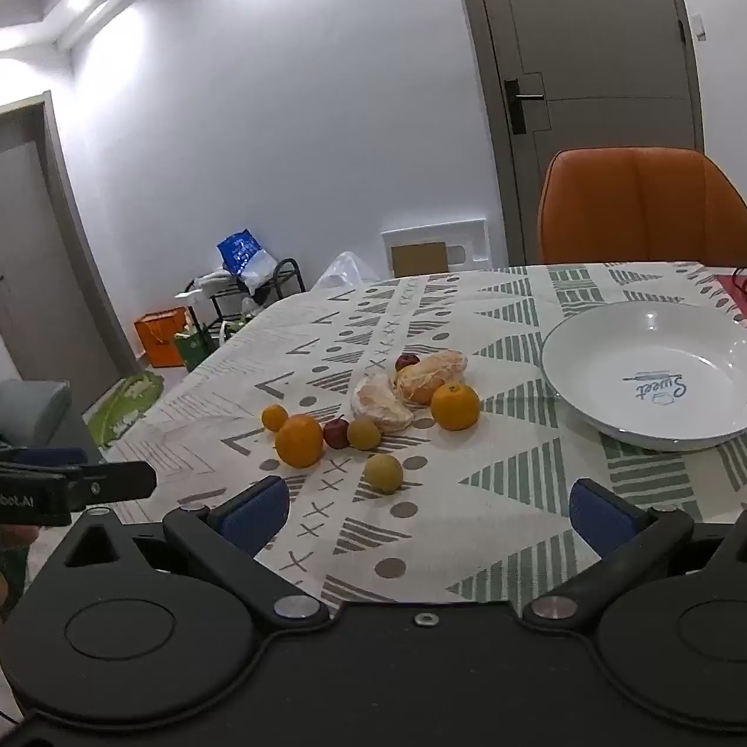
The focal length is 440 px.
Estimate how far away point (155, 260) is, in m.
2.18
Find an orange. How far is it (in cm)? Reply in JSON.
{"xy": [454, 404], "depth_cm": 33.9}
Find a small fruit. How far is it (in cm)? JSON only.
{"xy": [383, 471], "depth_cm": 29.9}
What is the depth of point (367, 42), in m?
1.42
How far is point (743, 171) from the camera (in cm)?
108.6
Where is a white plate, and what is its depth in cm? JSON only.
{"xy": [657, 376], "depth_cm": 34.8}
